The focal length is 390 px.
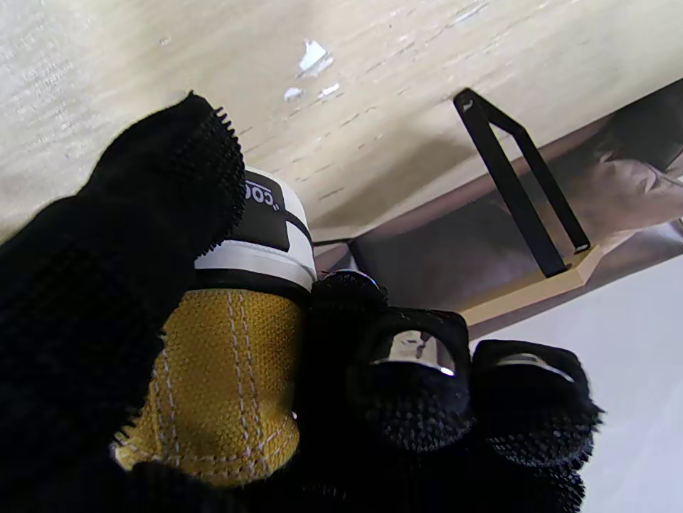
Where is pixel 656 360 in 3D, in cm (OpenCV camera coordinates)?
(39.9, 13.3, 50.7)

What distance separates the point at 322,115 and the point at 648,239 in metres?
0.50

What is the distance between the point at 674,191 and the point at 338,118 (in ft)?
1.64

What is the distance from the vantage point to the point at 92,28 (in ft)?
0.43

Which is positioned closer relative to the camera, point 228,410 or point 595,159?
point 228,410

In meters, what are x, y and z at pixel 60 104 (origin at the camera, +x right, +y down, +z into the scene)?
(-0.116, -0.062, 0.155)

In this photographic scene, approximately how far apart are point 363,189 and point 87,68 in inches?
11.82

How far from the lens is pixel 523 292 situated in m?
0.30

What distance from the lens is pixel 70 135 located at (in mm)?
174

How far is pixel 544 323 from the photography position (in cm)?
53.9

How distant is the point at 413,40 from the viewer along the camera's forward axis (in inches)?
8.58

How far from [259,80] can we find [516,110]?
0.934 ft

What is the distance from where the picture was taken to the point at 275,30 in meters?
0.17

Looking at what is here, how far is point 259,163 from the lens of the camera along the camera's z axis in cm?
27.5

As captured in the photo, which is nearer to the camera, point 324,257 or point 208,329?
point 208,329

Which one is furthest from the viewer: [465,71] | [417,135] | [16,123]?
[417,135]

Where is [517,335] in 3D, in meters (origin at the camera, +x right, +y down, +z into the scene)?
(0.243, 0.110, 0.548)

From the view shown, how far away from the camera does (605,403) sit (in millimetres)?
513

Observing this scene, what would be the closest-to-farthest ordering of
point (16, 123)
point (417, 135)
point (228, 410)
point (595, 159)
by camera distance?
point (228, 410) → point (16, 123) → point (417, 135) → point (595, 159)

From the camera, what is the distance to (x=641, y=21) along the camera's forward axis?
31.6 centimetres

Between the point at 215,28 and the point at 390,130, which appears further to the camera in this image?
the point at 390,130

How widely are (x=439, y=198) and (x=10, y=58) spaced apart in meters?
0.53

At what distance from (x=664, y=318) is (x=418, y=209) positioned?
1.118ft
